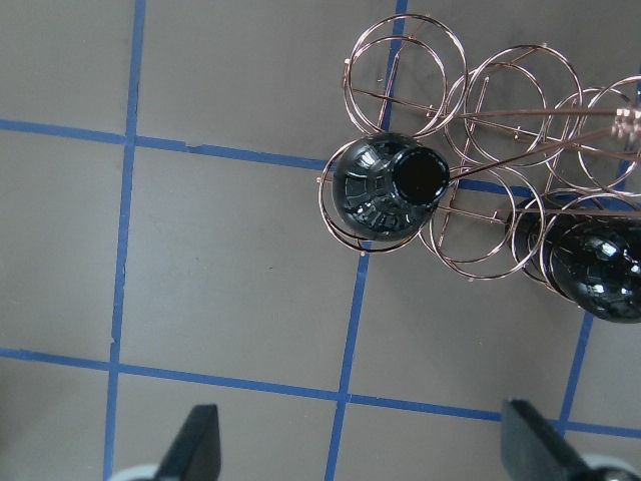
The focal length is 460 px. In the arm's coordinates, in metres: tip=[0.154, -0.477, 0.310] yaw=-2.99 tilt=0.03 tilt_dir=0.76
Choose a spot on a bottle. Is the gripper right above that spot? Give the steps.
Bottle: at (391, 182)
Going straight down, the gripper lands at: (342, 264)
Error right in the image ~ 0.019 m
Error up in the image ~ 0.078 m
Image right, in the arm's axes = (cos(yaw), sin(yaw)) = (cos(-2.99), sin(-2.99)) = (-0.989, -0.151)
Image up, in the arm's axes = (-sin(yaw), cos(yaw)) = (0.151, -0.989)
Move = error right * image right + error up * image up = 0.019 * (-0.989, -0.151) + 0.078 * (0.151, -0.989) = (-0.007, -0.080) m
Goal = tip + move = (0.154, -0.477) + (-0.007, -0.080) = (0.147, -0.557) m
Distance to move = sqrt((-0.007)**2 + (-0.080)**2) = 0.080 m
Lined up (within 0.02 m)? 0.080 >= 0.02, so no
